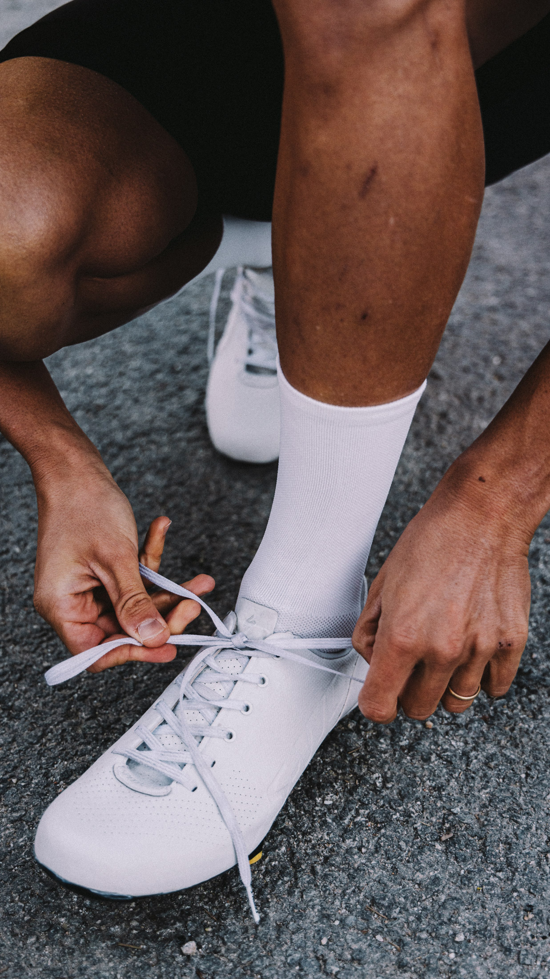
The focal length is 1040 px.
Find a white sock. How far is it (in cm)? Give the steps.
Pixel: (325, 510)
Endpoints: (294, 632), (352, 408)
Apparent size = sqrt((352 - 294)**2 + (632 - 408)**2) = 231 px
Real size ~ 14.8 cm
Depth = focal length * real size / apparent size = 1040 * 14.8 / 231 = 66.6 cm
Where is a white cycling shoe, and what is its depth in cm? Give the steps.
Pixel: (198, 758)
Endpoints: (75, 884), (348, 640)
Apparent size = sqrt((348 - 75)**2 + (884 - 640)**2) = 366 px
Real size ~ 23.3 cm
Depth = focal length * real size / apparent size = 1040 * 23.3 / 366 = 66.2 cm
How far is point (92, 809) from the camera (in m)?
0.638
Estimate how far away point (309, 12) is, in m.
0.531
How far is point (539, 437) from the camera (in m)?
0.633
